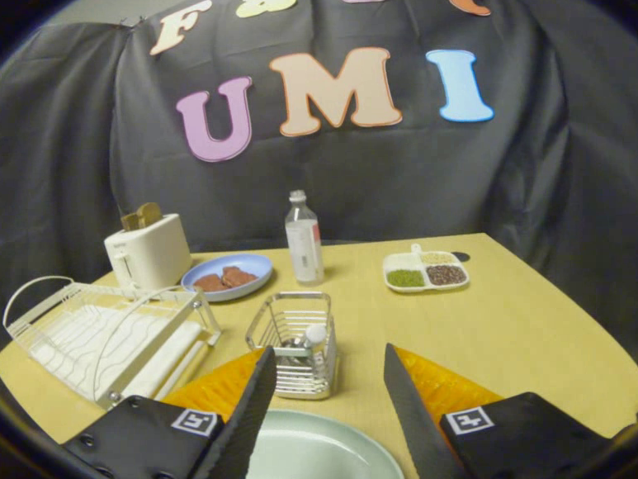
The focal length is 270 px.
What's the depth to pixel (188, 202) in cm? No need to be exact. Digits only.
88
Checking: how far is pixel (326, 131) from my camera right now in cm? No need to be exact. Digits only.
74
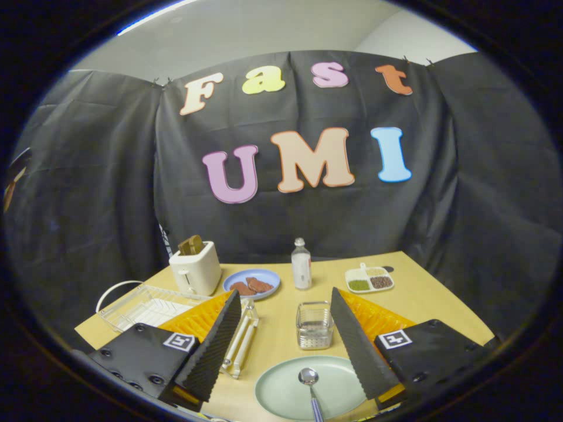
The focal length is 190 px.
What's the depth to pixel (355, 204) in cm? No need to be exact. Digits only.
84
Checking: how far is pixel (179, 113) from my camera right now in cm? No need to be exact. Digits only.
91
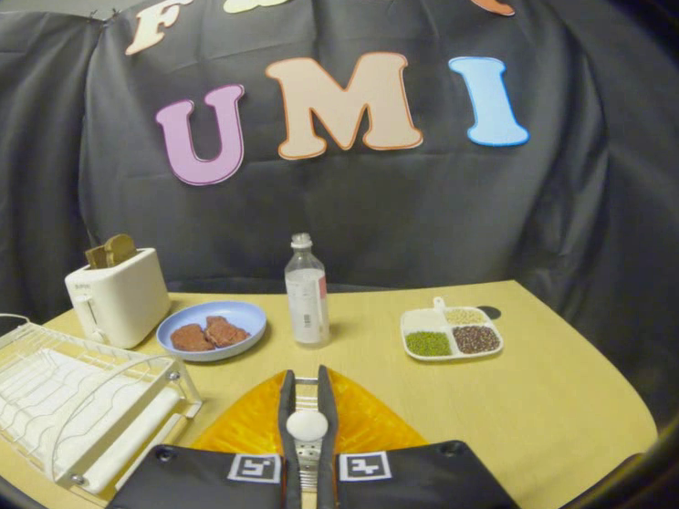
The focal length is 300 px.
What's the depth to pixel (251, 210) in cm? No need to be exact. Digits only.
76
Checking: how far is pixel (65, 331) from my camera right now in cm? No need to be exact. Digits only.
47
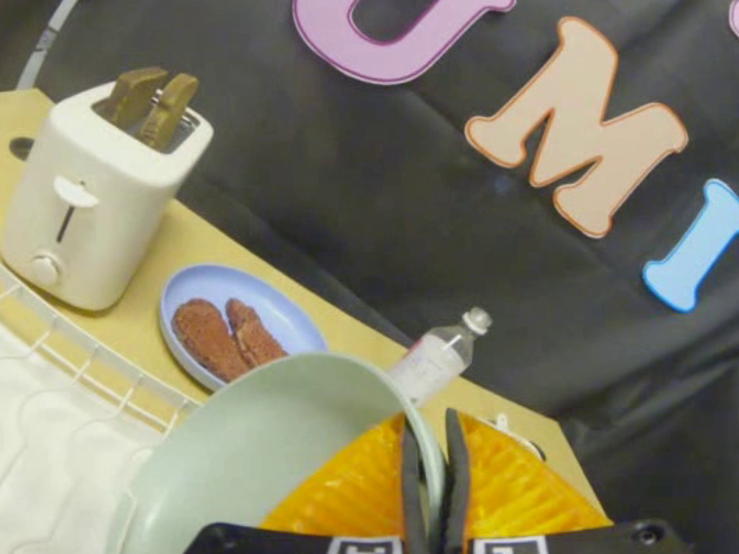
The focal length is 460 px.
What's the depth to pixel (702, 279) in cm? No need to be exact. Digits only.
78
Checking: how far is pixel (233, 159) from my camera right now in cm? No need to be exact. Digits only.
73
